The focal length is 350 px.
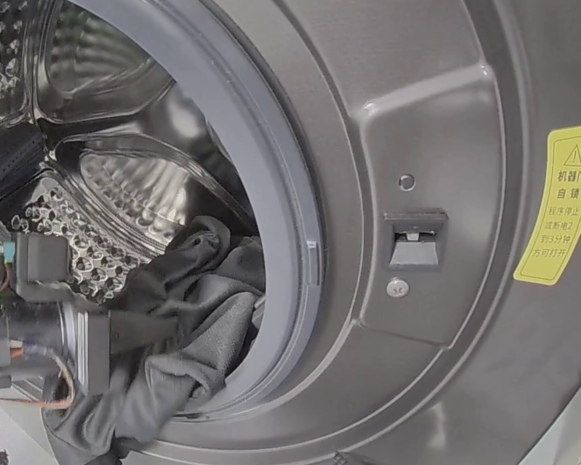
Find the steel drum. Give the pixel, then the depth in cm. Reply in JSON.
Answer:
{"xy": [108, 181], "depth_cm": 49.5}

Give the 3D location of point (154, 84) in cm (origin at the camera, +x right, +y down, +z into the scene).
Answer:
(-15.0, -18.2, 38.6)

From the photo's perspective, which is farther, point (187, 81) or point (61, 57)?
point (61, 57)

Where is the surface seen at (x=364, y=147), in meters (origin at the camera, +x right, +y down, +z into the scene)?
(0.025, -0.027, 0.118)

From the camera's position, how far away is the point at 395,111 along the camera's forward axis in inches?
4.34

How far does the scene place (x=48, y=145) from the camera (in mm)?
445

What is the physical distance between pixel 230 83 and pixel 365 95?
0.041m

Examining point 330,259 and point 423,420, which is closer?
point 330,259

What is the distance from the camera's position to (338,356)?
0.171 meters

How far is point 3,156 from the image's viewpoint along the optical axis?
0.357 meters

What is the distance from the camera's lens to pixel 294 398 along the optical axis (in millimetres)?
198

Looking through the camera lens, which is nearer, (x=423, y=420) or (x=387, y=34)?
(x=387, y=34)

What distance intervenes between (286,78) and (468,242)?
8.2cm

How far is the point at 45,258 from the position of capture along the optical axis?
0.176 meters

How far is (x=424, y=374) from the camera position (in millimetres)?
164

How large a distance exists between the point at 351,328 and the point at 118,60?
414 millimetres

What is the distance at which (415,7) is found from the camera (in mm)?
92

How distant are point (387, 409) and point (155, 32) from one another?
201 mm
